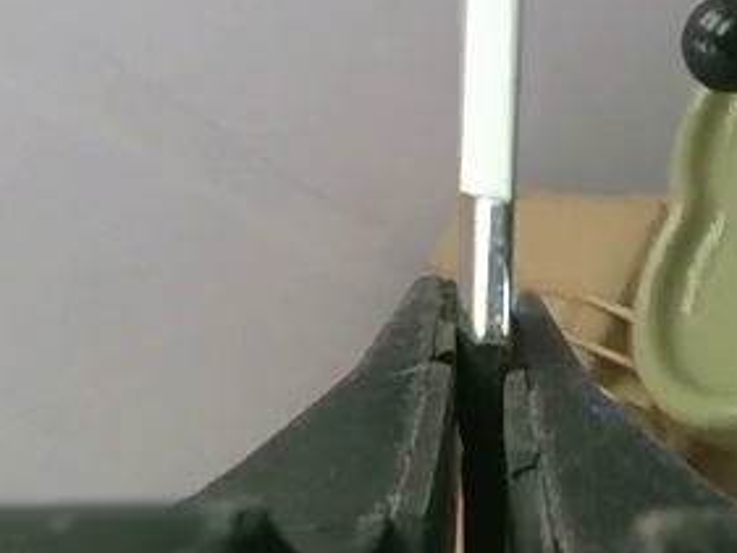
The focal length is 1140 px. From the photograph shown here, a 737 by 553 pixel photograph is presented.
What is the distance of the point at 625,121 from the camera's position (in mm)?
700

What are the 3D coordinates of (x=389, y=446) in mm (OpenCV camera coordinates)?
(2, 13, 91)

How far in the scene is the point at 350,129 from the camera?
68.6 centimetres

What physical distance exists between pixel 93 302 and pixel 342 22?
0.225 metres

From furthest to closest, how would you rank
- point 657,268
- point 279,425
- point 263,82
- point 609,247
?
point 279,425 → point 263,82 → point 609,247 → point 657,268

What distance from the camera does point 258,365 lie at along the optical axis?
28.81 inches

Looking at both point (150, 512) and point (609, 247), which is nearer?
point (150, 512)

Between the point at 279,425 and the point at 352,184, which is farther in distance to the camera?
the point at 279,425

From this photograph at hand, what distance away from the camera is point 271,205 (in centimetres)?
69.8

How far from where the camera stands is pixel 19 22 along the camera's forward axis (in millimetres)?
646

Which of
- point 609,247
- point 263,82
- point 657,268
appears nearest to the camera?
point 657,268

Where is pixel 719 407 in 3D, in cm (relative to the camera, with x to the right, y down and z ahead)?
(10.4, 3.9, 32.8)

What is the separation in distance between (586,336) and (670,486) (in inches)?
16.72

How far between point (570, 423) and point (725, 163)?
0.332 m

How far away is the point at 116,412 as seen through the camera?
0.732 meters

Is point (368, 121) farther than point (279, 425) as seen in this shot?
No

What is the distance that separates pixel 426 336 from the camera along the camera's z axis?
0.120 metres

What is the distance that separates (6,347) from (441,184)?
278 mm

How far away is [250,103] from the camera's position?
0.676 metres

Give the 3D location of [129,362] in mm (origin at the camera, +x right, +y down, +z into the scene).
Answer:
(-143, 51, 722)

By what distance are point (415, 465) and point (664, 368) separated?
11.44 inches

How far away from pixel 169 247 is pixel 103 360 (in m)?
0.082

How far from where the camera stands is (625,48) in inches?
26.90
